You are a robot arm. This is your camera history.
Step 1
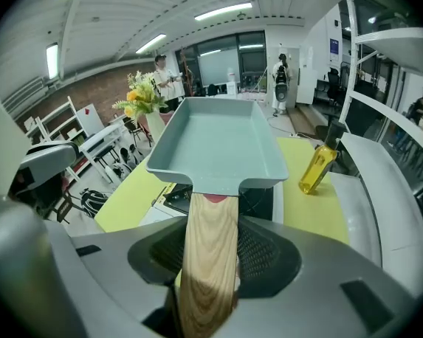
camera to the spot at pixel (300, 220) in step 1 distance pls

about 21.9 cm

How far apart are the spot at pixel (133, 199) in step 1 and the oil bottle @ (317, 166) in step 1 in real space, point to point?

about 57.8 cm

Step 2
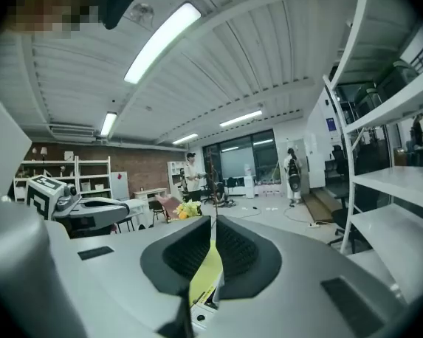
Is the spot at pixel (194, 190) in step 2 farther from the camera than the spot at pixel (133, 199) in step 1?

yes

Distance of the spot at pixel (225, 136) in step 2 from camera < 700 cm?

yes

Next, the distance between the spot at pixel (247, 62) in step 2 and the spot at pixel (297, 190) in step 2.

about 310.5 cm

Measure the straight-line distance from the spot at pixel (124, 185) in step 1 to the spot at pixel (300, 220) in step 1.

about 62.0 cm

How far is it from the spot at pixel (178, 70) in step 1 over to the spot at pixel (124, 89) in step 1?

about 230.8 cm

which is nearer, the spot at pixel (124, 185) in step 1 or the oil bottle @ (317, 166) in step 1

the oil bottle @ (317, 166) in step 1

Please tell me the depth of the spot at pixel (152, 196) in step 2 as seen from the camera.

about 397.2 cm

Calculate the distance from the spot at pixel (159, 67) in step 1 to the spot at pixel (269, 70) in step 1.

about 300.1 cm

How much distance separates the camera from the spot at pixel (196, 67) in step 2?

about 139.6 cm

